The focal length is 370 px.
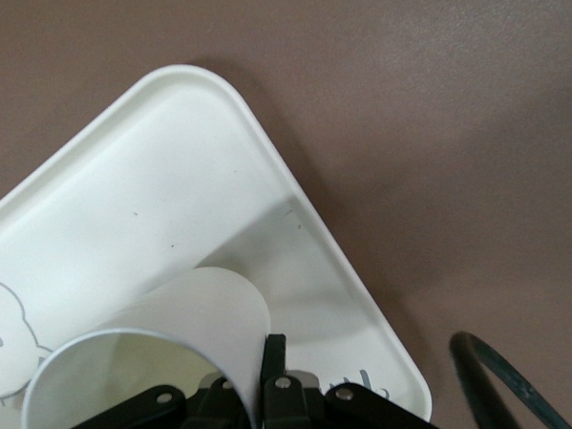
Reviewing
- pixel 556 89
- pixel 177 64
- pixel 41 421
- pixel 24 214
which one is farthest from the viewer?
pixel 24 214

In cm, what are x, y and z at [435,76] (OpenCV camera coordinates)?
(6.3, -5.8, 15.4)

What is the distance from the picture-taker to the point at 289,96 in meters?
0.17

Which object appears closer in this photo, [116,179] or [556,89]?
[556,89]

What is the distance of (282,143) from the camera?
0.566 feet

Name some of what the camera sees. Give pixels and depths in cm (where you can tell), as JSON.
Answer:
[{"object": "tray", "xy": [154, 179], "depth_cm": 18.5}, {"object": "cup wall", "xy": [201, 313], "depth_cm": 12.8}, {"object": "black cable", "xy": [506, 379]}]

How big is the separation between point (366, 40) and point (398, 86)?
2.4 cm

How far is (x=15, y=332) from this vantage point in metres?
0.23

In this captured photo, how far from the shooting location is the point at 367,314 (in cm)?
18.5

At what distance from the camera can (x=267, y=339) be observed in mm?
153

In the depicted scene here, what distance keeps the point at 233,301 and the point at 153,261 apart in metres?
0.07

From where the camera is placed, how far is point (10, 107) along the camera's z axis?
19.2 cm

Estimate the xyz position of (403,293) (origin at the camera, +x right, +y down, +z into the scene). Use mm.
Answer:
(58, 39, 182)

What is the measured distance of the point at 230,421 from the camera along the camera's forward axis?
0.09 m

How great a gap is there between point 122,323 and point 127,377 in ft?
0.21

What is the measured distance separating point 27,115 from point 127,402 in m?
0.16

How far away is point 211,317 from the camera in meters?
0.13
